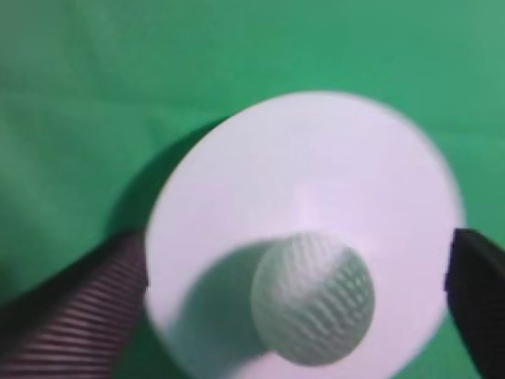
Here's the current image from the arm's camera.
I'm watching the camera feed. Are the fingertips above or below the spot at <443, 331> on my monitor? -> above
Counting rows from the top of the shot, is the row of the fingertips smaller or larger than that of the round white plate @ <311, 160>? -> larger
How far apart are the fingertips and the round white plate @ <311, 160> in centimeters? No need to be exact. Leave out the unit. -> 6
